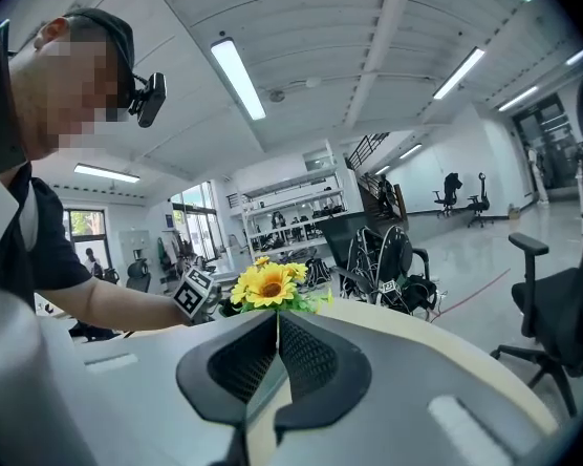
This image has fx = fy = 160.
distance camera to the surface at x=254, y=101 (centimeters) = 150
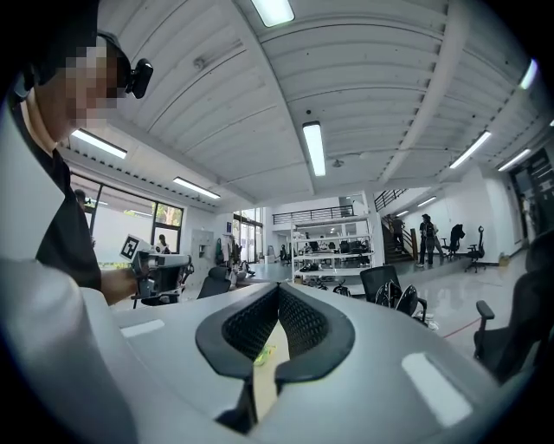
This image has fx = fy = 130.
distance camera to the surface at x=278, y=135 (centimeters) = 180
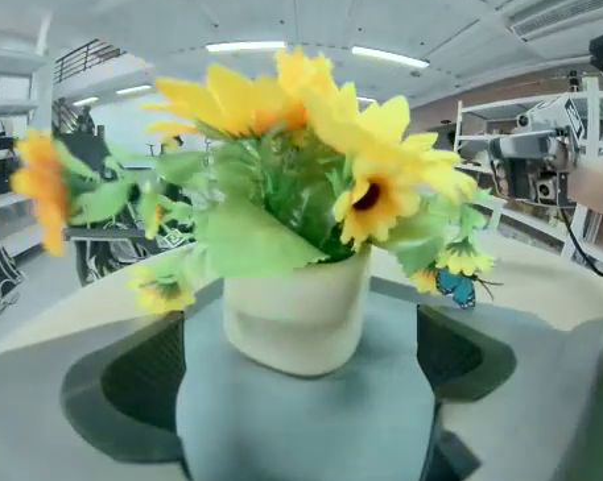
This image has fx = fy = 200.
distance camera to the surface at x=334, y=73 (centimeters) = 340
